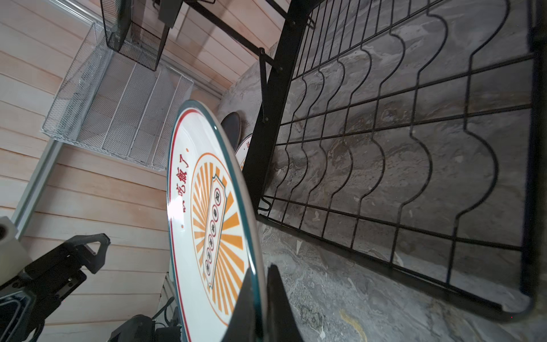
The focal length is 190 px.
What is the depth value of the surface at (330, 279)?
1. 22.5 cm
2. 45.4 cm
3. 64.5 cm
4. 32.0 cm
1
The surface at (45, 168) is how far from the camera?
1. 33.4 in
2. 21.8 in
2
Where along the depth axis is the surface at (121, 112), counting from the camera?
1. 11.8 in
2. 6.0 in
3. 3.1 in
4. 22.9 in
4
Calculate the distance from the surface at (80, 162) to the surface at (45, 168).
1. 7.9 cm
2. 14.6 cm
1
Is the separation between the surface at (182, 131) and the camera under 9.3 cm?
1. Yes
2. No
2
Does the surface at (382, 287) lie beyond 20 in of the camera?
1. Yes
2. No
2
